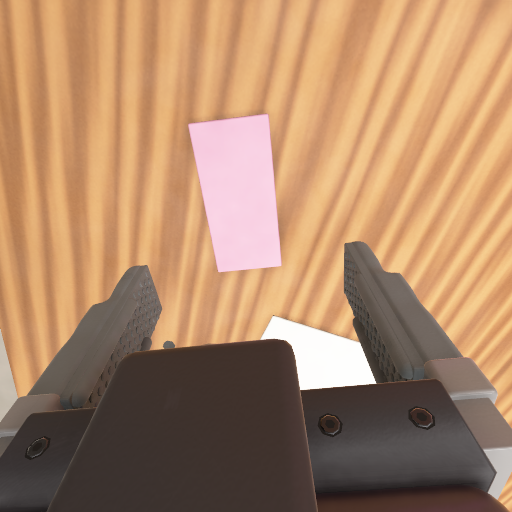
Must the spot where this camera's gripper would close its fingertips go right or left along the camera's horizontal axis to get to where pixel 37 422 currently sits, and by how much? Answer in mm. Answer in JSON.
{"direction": "left", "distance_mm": 46}

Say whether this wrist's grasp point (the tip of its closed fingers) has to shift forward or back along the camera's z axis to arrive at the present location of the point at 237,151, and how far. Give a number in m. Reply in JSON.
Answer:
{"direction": "forward", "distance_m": 0.082}

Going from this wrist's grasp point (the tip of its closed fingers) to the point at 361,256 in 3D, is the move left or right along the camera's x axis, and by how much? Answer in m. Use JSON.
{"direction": "right", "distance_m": 0.049}

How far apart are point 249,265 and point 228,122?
12.3cm

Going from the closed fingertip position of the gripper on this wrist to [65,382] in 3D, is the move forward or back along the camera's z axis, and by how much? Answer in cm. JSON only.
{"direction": "back", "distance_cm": 6.5}

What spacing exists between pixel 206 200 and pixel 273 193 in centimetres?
5.5

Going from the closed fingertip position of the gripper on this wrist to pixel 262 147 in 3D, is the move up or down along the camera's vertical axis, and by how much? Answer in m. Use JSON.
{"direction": "up", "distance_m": 0.093}

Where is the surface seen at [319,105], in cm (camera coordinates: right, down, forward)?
(4.6, -10.9, 22.7)

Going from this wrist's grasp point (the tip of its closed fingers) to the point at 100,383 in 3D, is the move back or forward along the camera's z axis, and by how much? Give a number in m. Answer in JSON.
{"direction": "back", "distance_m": 0.053}

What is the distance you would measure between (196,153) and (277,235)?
95 mm

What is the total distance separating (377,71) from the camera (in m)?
0.22

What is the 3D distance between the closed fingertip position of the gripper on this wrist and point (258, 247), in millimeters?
124

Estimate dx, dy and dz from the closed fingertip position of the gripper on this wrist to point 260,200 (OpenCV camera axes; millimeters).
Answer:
(8, -57, 101)

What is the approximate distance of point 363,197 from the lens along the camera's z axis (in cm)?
26.1

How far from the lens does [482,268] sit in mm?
295

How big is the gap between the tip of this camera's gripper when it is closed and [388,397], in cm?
9.9

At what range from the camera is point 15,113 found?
0.752ft

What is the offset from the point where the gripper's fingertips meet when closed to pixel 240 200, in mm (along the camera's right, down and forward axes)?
(-9, -57, 101)

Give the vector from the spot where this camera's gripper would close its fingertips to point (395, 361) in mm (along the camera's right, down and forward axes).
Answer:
(43, 19, -69)

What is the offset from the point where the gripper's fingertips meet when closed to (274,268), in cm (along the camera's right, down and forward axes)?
(2.1, 0.1, 13.6)
